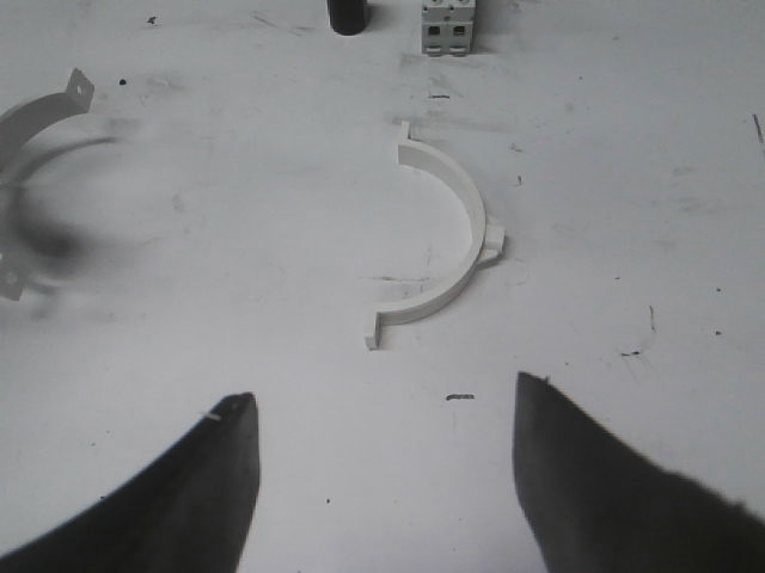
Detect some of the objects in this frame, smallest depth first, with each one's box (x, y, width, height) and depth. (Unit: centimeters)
1. white semicircular plastic bracket: [365, 122, 139, 228]; 36.2 cm
2. white semicircular plastic bracket: [0, 68, 94, 233]; 37.6 cm
3. white terminal block: [422, 0, 54, 56]; 41.0 cm

